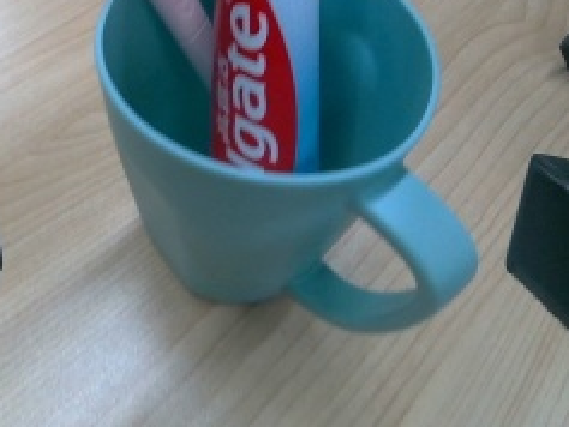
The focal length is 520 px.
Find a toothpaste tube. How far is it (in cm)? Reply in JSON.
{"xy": [265, 87], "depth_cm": 13.2}
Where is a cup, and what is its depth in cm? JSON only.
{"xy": [243, 226], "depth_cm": 13.0}
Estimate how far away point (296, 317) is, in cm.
19.6
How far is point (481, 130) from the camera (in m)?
0.25
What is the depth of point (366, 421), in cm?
17.9
